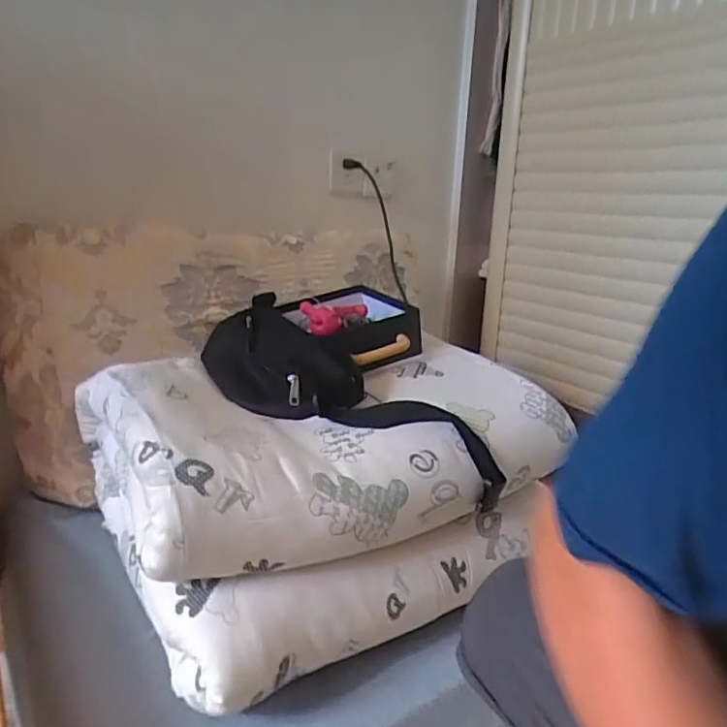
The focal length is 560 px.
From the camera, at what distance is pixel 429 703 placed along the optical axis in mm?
627

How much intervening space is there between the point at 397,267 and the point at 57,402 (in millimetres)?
630

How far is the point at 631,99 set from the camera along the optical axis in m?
1.074

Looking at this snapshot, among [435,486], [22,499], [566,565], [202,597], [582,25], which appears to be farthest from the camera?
[582,25]

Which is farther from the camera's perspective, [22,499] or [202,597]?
[22,499]

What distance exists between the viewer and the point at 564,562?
35.6 cm

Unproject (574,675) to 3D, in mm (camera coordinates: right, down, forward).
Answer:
(128, 190, 342)

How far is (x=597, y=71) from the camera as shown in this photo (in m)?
1.043

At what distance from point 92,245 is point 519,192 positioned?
0.851 metres

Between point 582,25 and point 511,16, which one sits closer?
point 582,25

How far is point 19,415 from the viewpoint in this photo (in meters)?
0.836

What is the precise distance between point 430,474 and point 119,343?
0.500 metres

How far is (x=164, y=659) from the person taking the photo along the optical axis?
0.597m

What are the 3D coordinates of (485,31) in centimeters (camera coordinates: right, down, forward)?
(24.7, -67.5, 114.1)

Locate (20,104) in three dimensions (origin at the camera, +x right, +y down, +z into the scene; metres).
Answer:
(-0.542, -0.410, 0.887)

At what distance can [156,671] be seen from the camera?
59.0 cm

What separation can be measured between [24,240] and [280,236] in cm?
38.7

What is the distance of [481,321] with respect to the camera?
1404 mm

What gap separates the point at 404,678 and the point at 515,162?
995 mm

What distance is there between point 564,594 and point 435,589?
1.051 feet

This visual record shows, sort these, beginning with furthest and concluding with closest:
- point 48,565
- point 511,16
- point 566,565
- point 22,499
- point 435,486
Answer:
1. point 511,16
2. point 22,499
3. point 48,565
4. point 435,486
5. point 566,565

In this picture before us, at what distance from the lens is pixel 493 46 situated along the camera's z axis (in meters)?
1.152
